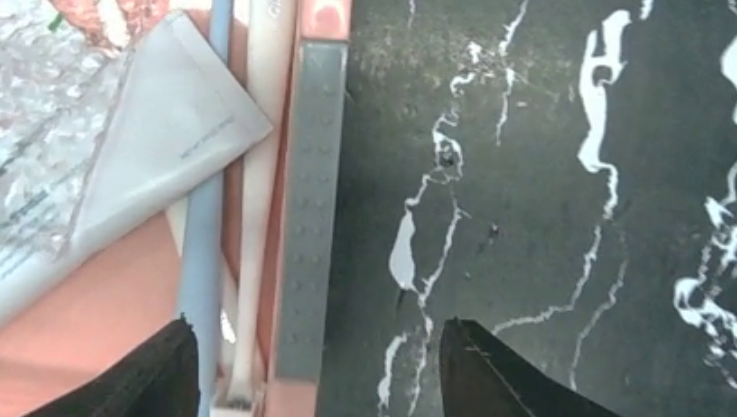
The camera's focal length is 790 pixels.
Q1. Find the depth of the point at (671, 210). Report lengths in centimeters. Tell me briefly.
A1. 26.8 centimeters.

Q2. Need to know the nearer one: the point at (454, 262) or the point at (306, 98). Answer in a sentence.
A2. The point at (306, 98) is nearer.

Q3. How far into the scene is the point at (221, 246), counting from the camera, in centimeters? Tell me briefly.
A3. Looks like 25.0 centimeters.

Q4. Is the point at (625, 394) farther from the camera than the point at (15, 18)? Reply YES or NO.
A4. YES

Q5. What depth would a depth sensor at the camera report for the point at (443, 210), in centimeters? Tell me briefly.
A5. Roughly 26.5 centimeters.

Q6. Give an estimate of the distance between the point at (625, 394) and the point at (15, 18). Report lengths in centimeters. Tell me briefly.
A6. Looks like 23.8 centimeters.

